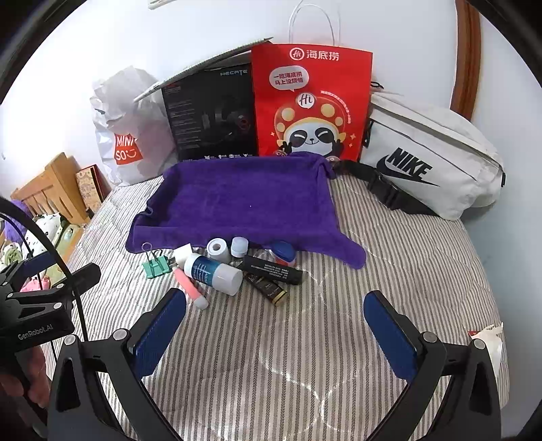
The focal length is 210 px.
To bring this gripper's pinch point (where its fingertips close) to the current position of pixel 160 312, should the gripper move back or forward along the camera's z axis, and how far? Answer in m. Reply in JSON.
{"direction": "back", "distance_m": 0.049}

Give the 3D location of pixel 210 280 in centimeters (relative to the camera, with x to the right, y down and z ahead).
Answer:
(-8.1, 6.2, 24.7)

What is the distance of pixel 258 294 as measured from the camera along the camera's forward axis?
10.31 inches

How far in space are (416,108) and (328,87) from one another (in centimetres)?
17.7

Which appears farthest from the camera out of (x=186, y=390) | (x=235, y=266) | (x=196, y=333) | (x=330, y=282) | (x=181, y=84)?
(x=181, y=84)

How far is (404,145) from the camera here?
32.4 centimetres

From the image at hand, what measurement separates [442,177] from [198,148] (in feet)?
1.75

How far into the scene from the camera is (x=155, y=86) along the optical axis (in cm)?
26.2

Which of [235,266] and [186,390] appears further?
[235,266]

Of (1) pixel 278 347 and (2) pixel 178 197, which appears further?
(2) pixel 178 197

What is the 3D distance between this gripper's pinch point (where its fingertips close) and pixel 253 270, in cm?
13.7

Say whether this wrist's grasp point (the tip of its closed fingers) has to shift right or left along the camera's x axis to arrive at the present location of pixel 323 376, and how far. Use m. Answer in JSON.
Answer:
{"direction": "right", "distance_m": 0.053}

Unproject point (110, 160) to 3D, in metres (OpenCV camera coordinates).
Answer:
(-0.426, -0.181, 0.394)

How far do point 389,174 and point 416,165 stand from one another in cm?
6.9

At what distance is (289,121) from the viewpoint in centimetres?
38.0

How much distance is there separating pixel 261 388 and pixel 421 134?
0.47 m

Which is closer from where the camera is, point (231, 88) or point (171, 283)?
point (171, 283)

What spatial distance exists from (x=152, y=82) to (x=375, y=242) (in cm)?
66.0

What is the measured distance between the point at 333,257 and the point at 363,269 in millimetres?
47

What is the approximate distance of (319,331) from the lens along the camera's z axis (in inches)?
8.86

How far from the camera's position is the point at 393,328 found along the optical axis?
72 mm

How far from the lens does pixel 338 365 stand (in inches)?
7.58

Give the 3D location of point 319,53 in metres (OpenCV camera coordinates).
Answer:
(0.081, -0.322, 0.272)

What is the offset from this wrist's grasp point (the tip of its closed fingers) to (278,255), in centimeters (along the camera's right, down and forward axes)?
(0.3, -0.4, 14.0)

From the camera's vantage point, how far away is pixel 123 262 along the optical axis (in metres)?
0.30

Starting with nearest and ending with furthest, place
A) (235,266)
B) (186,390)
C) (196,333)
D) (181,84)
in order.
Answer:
(186,390)
(196,333)
(235,266)
(181,84)

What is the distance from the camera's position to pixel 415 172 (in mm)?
329
